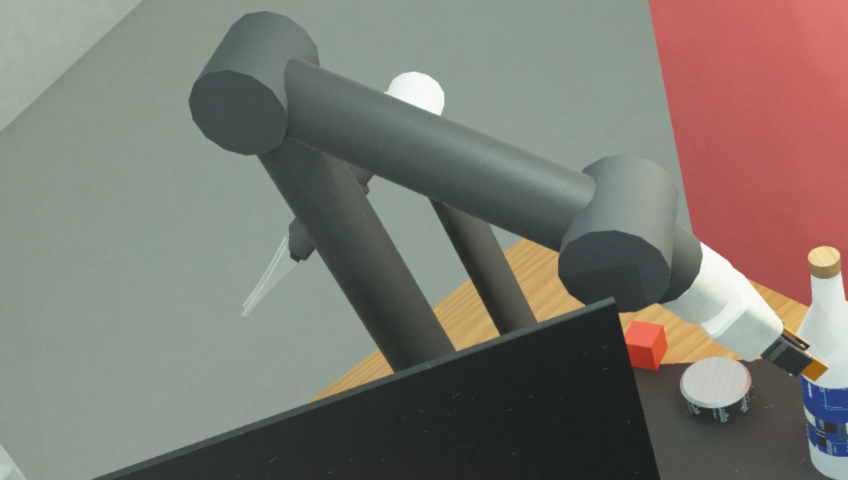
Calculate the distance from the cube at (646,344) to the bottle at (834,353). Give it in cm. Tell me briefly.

About 33 centimeters apart.

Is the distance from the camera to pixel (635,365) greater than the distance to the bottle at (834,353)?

Yes.

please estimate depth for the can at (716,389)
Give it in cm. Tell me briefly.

Approximately 146 centimeters.

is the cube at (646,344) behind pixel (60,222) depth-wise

No.

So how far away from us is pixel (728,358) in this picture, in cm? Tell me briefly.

It's 149 centimeters away.

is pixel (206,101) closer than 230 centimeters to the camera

Yes.

